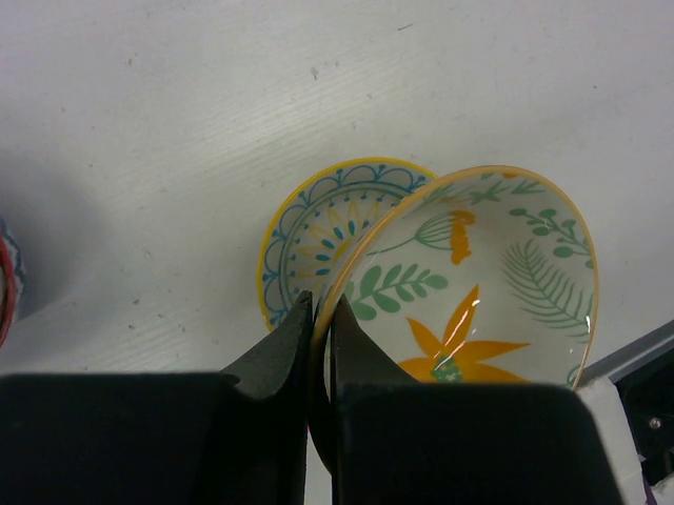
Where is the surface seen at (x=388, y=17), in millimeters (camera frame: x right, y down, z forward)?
(27, -143, 245)

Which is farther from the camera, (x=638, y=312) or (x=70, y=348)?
(x=638, y=312)

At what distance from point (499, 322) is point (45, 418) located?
0.582 ft

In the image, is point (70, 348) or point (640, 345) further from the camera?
point (640, 345)

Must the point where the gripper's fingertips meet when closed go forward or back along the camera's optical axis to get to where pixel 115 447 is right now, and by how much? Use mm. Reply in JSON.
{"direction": "back", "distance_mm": 111}

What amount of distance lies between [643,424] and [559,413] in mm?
387

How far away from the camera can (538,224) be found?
0.153 m

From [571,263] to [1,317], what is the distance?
9.38 inches

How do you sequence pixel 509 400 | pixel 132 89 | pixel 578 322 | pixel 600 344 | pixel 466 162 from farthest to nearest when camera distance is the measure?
pixel 600 344, pixel 466 162, pixel 132 89, pixel 578 322, pixel 509 400

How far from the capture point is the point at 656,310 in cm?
31.5

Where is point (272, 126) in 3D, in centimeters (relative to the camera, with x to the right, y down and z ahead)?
(-4.2, -7.6, 24.0)

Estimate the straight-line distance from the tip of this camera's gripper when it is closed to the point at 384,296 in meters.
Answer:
0.036

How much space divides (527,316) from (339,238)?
0.115 metres

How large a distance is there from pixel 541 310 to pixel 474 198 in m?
0.060

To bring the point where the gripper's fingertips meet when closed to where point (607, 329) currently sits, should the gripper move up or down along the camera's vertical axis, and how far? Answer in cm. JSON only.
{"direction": "down", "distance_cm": 3.2}

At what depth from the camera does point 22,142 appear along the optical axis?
0.216m

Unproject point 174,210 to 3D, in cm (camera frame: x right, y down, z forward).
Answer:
(-9.8, -2.6, 23.6)

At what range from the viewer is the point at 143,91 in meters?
0.224

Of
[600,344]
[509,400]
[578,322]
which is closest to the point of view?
[509,400]

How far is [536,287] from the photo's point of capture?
0.559 feet

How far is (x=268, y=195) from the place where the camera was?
245 millimetres

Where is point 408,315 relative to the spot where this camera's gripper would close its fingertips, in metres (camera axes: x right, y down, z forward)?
(0.036, 0.001, 0.031)

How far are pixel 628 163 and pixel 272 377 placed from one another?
317mm

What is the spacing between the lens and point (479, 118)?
0.868ft

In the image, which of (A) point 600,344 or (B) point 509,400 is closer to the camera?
(B) point 509,400

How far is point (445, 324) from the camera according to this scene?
7.28 inches

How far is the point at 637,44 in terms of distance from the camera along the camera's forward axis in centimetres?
28.0
